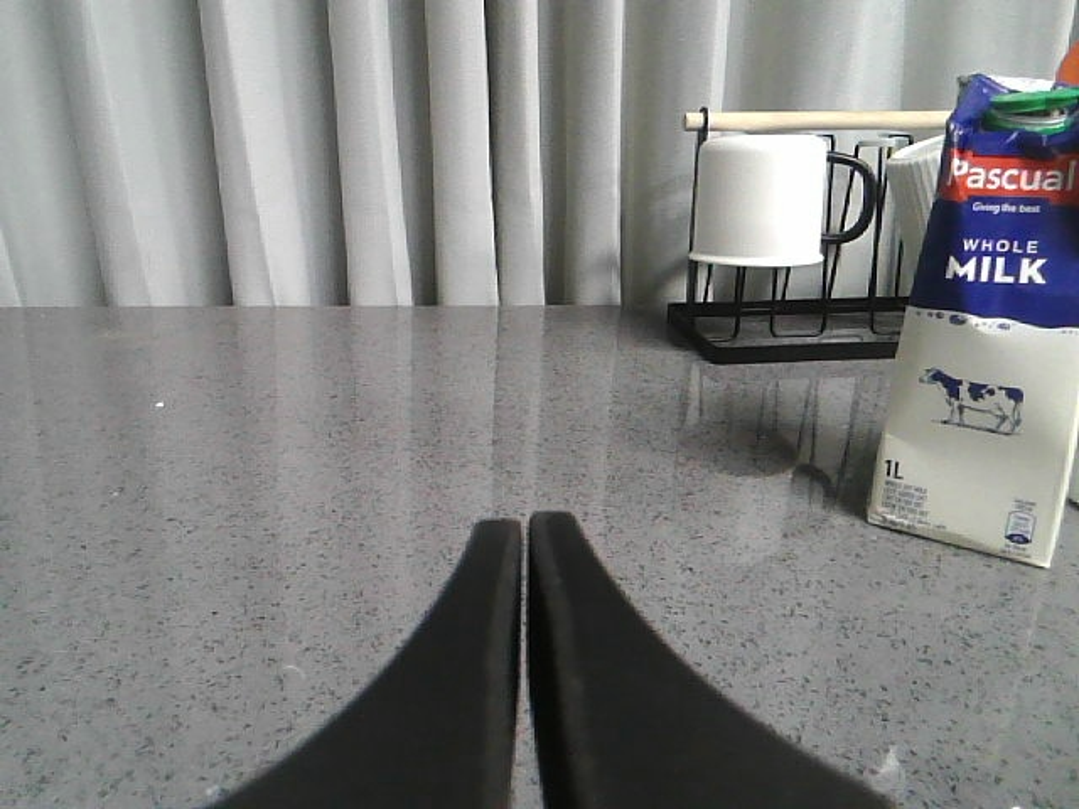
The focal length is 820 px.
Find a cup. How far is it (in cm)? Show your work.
Pixel: (759, 203)
Edge pixels: (695, 199), (872, 199)
Size in the image = 872 - 695 = 177 px
Actual size ~ 13.2 cm
Distance from the camera = focal length * actual size / size in the image = 820 * 13.2 / 177 = 61.2 cm
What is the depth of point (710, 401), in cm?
54.8
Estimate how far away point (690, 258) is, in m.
0.630
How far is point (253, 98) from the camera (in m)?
0.726
